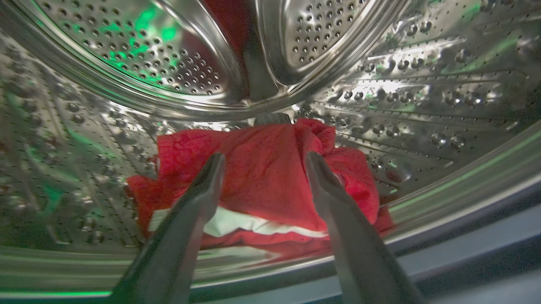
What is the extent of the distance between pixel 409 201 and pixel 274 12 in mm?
286

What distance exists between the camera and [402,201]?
0.151m

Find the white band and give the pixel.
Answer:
[237, 223]

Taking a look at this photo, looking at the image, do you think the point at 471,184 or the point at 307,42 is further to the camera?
the point at 307,42

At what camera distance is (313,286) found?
0.142 m

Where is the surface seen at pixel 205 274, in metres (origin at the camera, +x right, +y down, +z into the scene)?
(-0.047, 0.095, 0.154)

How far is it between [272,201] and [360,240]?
0.115m

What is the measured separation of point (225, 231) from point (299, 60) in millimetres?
289

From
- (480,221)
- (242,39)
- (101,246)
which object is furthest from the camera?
(242,39)

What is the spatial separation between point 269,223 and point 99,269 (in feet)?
0.385

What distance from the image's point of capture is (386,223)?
14.5cm

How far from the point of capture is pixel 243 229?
0.177 metres

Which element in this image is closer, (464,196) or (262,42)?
(464,196)

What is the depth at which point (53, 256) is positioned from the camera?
0.121 meters

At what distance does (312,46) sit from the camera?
0.334m

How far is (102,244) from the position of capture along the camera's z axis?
0.153 meters

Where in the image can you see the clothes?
[262,185]

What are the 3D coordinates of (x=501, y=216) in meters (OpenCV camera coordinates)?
(0.120, 0.036, 0.101)

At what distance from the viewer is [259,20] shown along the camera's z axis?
11.69 inches
